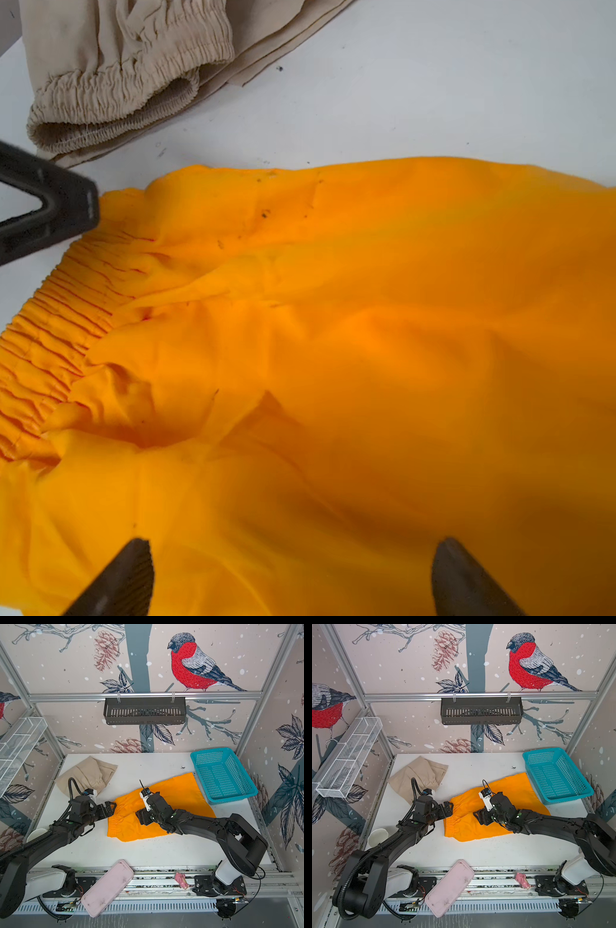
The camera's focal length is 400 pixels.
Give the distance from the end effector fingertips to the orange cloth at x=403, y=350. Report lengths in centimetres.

10.5 cm

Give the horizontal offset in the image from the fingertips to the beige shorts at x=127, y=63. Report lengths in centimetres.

Left: 11.8 cm

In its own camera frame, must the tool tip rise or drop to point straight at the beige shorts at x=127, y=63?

Up

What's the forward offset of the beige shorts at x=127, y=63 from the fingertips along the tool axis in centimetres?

28.3 cm

